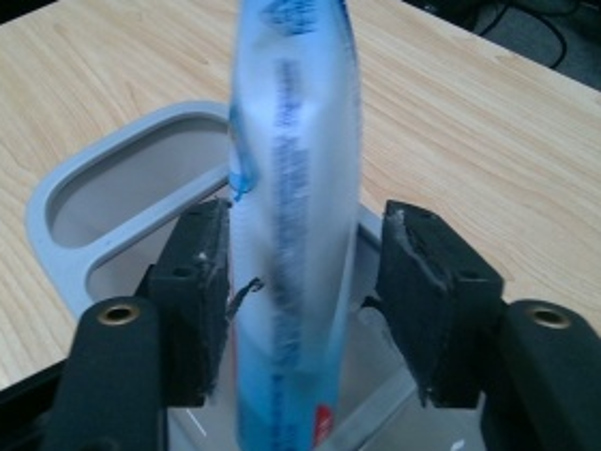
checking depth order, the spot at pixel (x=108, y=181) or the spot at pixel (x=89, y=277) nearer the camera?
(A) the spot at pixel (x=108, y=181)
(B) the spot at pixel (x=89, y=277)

B

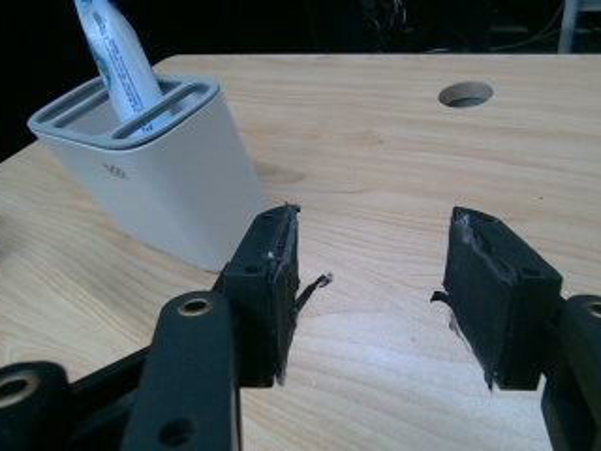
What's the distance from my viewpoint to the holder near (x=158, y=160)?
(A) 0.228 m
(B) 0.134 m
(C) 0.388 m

A

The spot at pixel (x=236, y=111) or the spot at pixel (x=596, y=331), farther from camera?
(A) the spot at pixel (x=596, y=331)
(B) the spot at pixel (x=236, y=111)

B

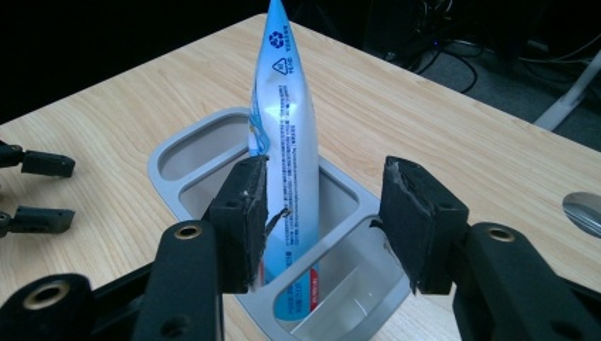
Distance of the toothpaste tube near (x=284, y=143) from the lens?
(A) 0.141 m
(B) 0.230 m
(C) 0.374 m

A

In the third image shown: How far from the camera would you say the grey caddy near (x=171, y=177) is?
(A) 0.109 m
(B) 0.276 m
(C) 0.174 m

C

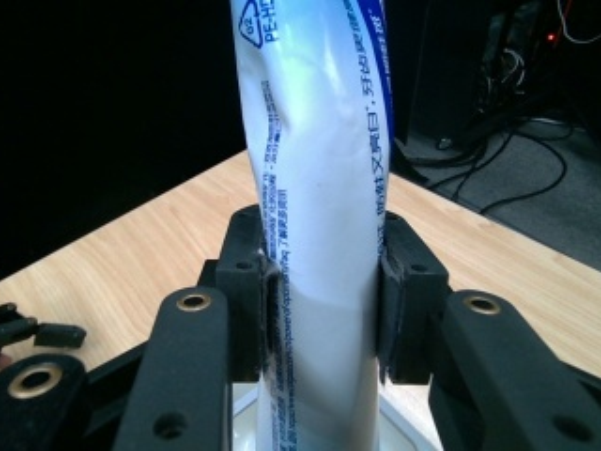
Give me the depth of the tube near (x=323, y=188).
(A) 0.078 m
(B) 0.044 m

A

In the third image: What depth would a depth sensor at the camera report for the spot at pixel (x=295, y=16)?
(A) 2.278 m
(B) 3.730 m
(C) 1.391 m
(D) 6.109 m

C

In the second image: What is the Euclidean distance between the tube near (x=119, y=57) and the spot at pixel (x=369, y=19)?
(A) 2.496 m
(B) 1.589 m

B

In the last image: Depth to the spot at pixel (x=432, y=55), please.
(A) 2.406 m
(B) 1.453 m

B

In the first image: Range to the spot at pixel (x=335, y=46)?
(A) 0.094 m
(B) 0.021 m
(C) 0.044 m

A

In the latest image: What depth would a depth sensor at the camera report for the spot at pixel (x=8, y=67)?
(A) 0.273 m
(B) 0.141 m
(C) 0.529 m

C

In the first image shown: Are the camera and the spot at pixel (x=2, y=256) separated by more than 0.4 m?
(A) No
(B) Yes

A

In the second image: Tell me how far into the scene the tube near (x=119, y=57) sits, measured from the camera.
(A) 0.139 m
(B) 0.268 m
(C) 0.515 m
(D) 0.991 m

B

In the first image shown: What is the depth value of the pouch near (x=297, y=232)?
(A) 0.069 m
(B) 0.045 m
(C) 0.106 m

C

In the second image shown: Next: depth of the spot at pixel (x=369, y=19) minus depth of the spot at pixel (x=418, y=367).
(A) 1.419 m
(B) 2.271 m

A

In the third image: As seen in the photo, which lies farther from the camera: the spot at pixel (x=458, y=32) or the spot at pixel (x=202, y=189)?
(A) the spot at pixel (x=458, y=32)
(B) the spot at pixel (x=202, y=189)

A

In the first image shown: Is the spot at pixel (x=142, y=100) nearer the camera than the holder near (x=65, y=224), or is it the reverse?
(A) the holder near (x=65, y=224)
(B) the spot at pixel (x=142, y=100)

A

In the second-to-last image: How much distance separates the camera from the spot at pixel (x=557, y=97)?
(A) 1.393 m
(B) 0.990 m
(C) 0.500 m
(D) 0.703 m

A

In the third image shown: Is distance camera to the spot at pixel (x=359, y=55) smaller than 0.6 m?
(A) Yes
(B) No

A

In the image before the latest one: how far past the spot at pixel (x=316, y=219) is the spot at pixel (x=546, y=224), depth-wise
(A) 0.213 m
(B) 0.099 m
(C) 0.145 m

B

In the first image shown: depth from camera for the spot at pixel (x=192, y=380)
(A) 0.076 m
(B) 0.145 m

A

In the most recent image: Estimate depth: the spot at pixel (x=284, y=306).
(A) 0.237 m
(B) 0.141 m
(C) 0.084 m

C

